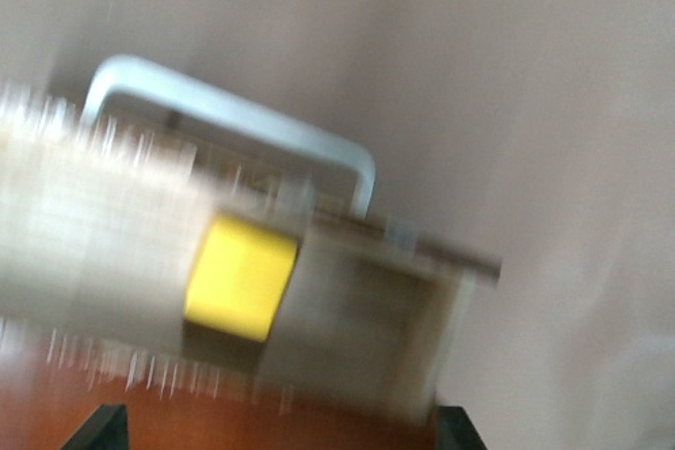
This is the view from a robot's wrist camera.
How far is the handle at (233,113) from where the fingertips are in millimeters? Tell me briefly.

About 321 millimetres straight-line.

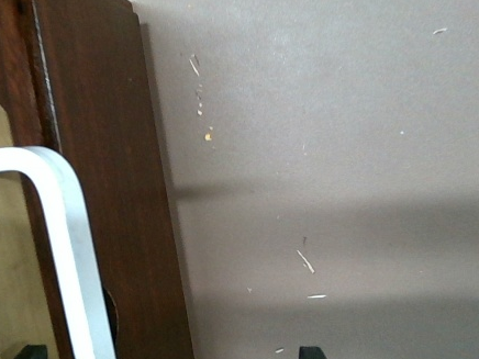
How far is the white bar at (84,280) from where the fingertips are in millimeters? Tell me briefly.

About 52 millimetres straight-line.

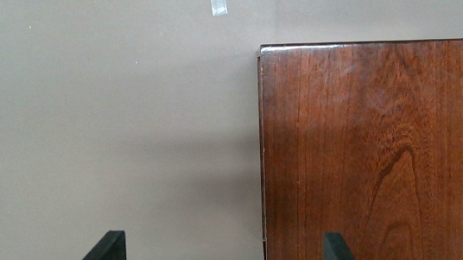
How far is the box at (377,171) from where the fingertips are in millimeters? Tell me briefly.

About 257 millimetres straight-line.

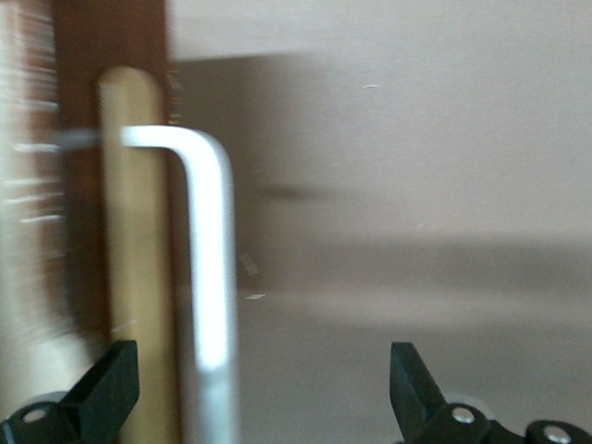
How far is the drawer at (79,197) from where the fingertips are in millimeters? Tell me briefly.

About 89 millimetres straight-line.

